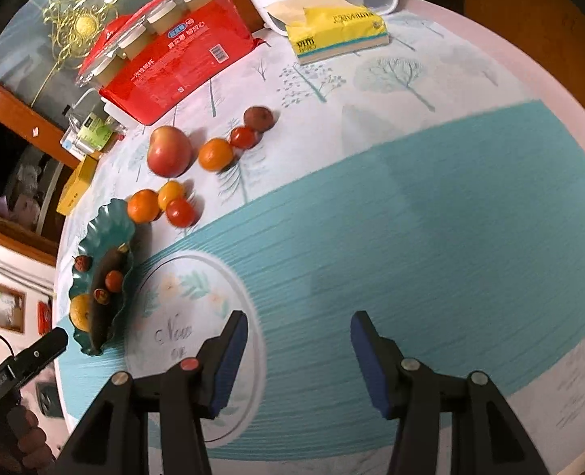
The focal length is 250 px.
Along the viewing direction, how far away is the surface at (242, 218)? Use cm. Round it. 23 cm.
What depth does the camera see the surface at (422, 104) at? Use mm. 200 mm.
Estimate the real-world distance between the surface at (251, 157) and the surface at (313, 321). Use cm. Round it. 18 cm.
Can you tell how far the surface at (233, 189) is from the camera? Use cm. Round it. 25 cm.
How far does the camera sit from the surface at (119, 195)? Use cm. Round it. 36 cm.
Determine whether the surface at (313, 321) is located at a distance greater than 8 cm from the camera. Yes.
